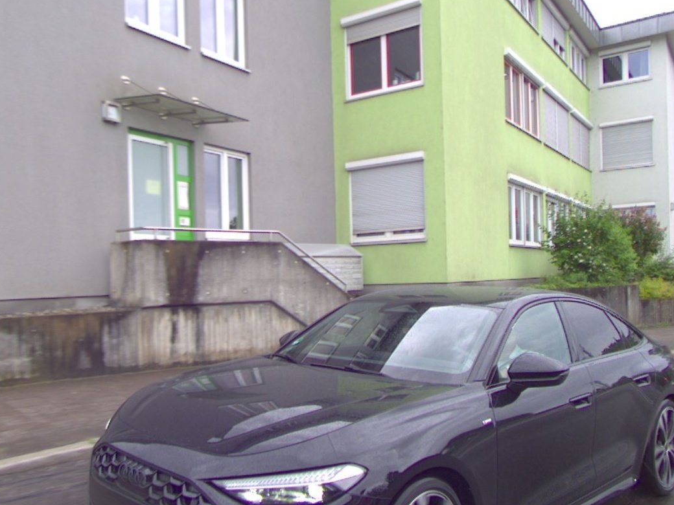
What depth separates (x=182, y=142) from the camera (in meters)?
10.9

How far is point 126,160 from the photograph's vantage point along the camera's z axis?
9696 millimetres

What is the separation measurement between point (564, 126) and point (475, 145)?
9354 millimetres

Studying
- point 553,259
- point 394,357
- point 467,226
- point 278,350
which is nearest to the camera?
point 278,350

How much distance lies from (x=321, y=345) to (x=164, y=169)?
23.0 feet

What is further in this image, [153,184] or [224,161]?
[224,161]

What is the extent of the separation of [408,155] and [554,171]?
30.4 ft

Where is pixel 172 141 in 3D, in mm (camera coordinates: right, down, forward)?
(-2814, -1821, 10748)

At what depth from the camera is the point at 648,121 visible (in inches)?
1056

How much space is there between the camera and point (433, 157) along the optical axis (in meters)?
14.0

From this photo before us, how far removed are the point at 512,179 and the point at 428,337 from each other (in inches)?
559

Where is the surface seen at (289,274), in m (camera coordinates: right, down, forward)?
(-0.80, 0.35, 10.66)

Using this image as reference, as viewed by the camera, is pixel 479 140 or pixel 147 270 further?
pixel 479 140

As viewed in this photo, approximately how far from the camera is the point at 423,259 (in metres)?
14.1

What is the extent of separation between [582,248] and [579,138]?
896cm

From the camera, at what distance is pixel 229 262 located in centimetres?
982

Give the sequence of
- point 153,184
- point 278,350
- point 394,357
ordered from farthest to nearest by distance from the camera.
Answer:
1. point 153,184
2. point 394,357
3. point 278,350

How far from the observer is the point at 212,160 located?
13.3 meters

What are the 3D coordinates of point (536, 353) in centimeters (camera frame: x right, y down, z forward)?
(125, 62, 428)

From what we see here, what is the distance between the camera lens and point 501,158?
17179 millimetres

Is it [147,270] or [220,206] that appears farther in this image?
[220,206]

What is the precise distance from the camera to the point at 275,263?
34.3 feet

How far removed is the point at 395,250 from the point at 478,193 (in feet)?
8.53
